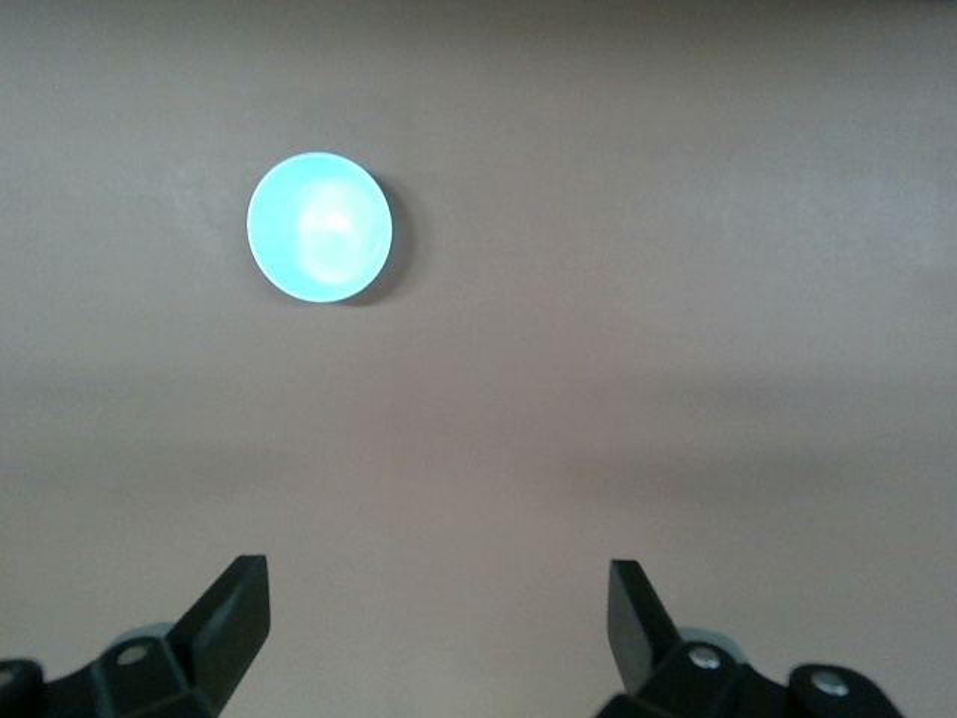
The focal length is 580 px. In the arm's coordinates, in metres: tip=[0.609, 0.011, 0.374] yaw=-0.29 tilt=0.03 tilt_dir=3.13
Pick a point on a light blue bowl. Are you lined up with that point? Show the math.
Light blue bowl: at (317, 220)
Where the gripper would land: (477, 376)
Offset right in the picture: about -0.139 m
Offset up in the picture: about 0.141 m
Picture right, in the arm's axes = (cos(yaw), sin(yaw)) = (cos(-0.29), sin(-0.29)) = (0.958, -0.286)
Picture up, in the arm's axes = (-sin(yaw), cos(yaw)) = (0.286, 0.958)
Move = offset right * picture right + offset up * picture up = -0.139 * (0.958, -0.286) + 0.141 * (0.286, 0.958) = (-0.093, 0.175) m
Goal = tip + move = (0.609, 0.011) + (-0.093, 0.175) = (0.516, 0.186) m
Length of the move = sqrt((-0.093)^2 + 0.175^2) = 0.198 m
Lined up (within 0.02 m)? 0.198 >= 0.02, so no
